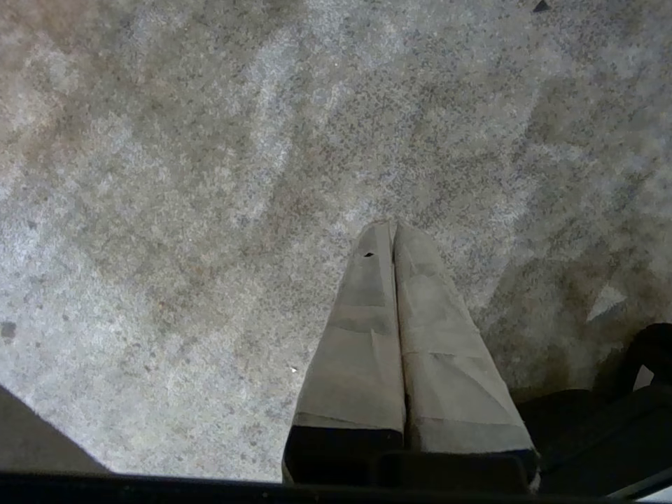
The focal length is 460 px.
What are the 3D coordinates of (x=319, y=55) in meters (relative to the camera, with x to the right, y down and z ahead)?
(-0.016, -0.191, 0.442)

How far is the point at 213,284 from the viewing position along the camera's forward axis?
50.7 cm

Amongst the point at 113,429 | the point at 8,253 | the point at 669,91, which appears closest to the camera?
the point at 669,91

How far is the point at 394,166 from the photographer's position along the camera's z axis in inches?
18.25

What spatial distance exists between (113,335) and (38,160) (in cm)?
20.7

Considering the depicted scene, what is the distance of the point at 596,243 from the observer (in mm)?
470

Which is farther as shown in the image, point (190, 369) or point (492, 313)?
point (190, 369)

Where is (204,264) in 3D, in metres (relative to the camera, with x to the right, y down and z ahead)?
(-0.145, 0.014, 0.502)

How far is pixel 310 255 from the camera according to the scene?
49.2cm

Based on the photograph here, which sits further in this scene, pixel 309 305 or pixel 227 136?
pixel 309 305

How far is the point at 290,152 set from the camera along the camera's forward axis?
1.530ft

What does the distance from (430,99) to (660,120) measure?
0.747ft

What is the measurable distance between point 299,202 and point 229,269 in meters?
0.11

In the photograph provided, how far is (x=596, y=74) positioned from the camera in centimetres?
43.0

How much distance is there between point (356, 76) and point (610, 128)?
0.843 ft

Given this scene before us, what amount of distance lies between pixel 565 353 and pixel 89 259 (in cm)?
54.6

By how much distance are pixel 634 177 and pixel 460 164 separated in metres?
0.18

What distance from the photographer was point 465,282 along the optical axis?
19.27 inches

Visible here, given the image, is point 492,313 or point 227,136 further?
point 492,313

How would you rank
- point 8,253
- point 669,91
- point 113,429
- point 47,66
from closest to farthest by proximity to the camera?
point 669,91
point 47,66
point 8,253
point 113,429

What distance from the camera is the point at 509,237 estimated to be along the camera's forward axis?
0.47 metres

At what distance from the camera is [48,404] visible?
56.1cm

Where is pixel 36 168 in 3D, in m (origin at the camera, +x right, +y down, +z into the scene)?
(-0.318, -0.089, 0.487)
